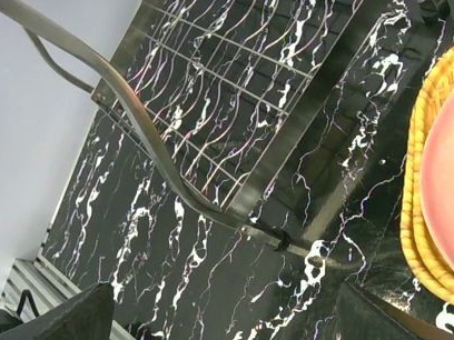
Were the wicker at 423,258 dragged directly toward the gripper, would it drift right or left in this view? Answer in JSON. Answer: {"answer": "left"}
After a pan to centre the wicker at 423,258 that goes twice as far as needed, on which side of centre does the wicker at 423,258 end up, right or left? Answer in JSON. Answer: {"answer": "left"}
